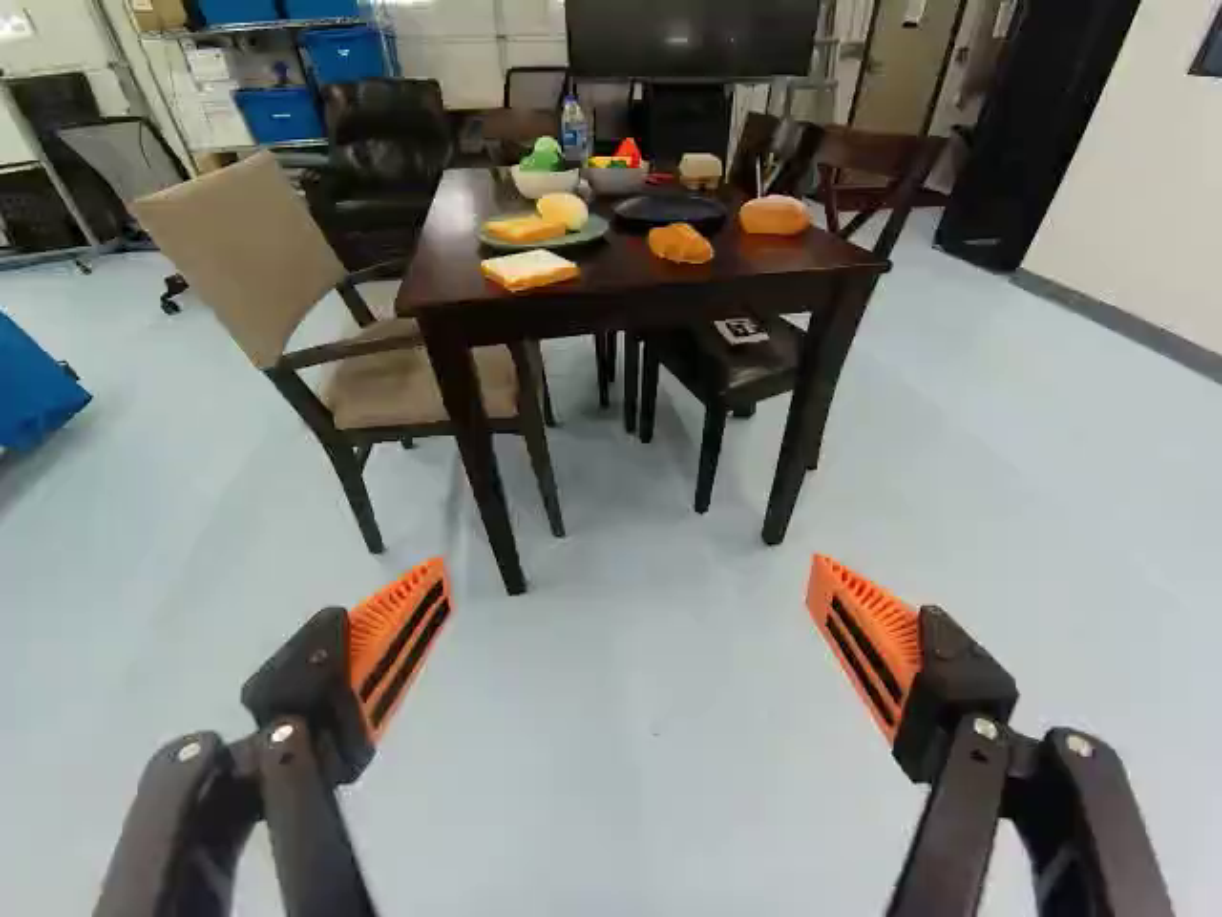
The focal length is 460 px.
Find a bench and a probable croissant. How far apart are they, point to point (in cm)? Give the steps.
Bench: at (445, 262), depth ≈ 75.5 cm
Probable croissant: at (682, 243), depth ≈ 75.4 cm
Difference in the image plane ≈ 39.5 cm
Depth difference = 75.5 - 75.4 = 0.1 cm
Total distance = sqrt(difference in the image plane^2 + depth difference^2) = sqrt(39.5^2 + 0.1^2) = 39.5 cm
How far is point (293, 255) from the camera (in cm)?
92.4
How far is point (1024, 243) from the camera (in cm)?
282.2
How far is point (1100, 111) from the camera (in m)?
2.295
